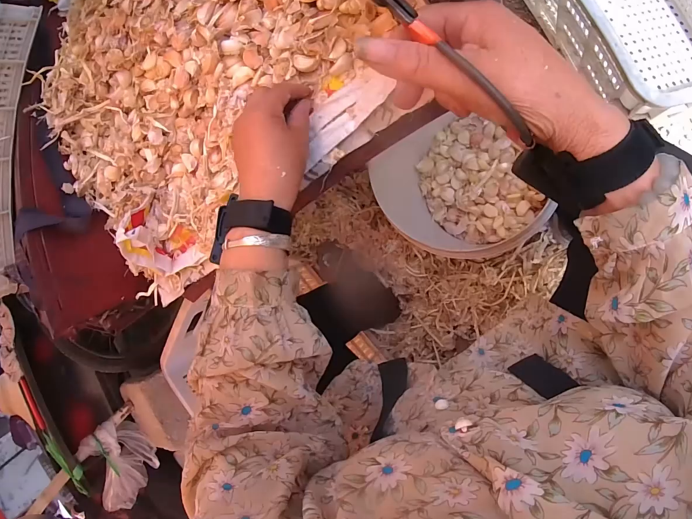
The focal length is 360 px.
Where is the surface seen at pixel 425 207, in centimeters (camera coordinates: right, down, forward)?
(14.2, -9.6, 64.0)

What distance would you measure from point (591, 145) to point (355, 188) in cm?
57.7

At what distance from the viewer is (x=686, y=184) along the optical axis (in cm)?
12.2

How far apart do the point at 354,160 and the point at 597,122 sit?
0.814 ft

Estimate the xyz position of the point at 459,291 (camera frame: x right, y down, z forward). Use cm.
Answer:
(21.1, 5.9, 64.7)

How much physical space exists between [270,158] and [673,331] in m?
0.303

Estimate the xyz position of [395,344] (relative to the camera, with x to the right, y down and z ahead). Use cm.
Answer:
(10.5, 18.3, 76.3)

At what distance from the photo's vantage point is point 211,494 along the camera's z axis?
7.41 inches

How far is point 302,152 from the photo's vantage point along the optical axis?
302mm

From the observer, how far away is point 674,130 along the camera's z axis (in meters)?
0.465

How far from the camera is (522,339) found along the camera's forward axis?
318 millimetres

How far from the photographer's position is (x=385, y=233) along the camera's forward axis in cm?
68.2

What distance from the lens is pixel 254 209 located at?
0.280m

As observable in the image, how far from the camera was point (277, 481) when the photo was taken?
0.190m

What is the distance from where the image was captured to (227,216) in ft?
0.987

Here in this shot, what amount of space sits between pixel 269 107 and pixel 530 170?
214mm
